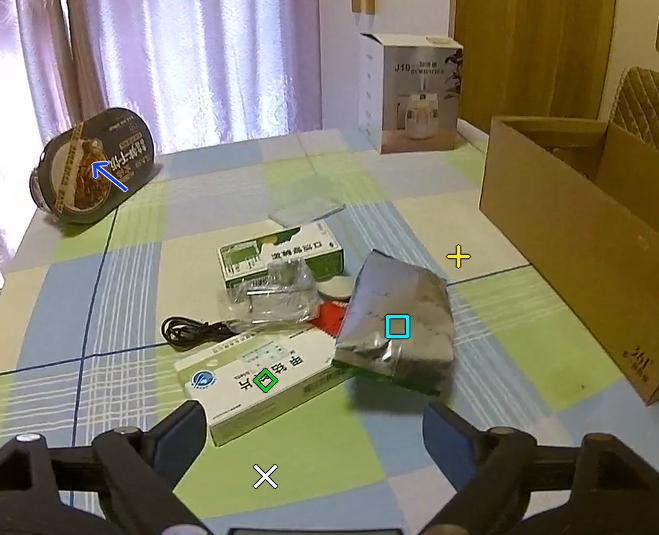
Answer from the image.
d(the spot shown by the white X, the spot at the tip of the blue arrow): 466mm
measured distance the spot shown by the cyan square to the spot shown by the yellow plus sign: 200mm
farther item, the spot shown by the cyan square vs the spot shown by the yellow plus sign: the spot shown by the yellow plus sign
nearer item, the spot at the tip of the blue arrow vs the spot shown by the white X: the spot shown by the white X
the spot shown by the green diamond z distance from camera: 310mm
